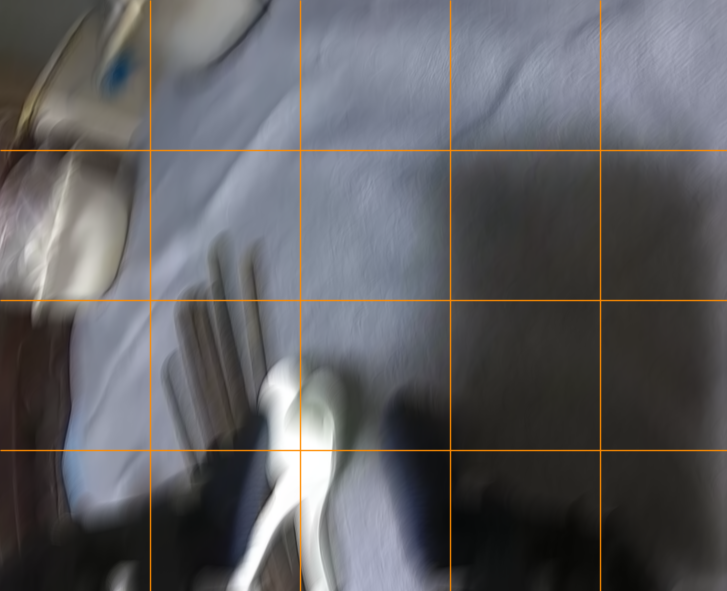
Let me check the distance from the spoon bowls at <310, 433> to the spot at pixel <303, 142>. Close to 0.126 metres.
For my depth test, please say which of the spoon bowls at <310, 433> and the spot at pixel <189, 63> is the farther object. That's the spot at pixel <189, 63>.
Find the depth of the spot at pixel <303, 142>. Roughly 0.180 metres from the viewpoint.
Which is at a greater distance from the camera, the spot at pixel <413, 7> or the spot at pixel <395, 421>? The spot at pixel <413, 7> is farther.
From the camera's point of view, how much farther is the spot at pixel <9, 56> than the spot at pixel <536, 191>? Close to 1.526 metres.
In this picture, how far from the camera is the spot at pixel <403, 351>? Approximately 0.124 metres.
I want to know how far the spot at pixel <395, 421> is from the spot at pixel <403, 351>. The distance is about 0.026 metres.
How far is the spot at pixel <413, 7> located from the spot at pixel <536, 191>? Somewhere around 0.108 metres.
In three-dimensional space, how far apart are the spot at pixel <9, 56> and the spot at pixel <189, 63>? Around 2.898 metres.
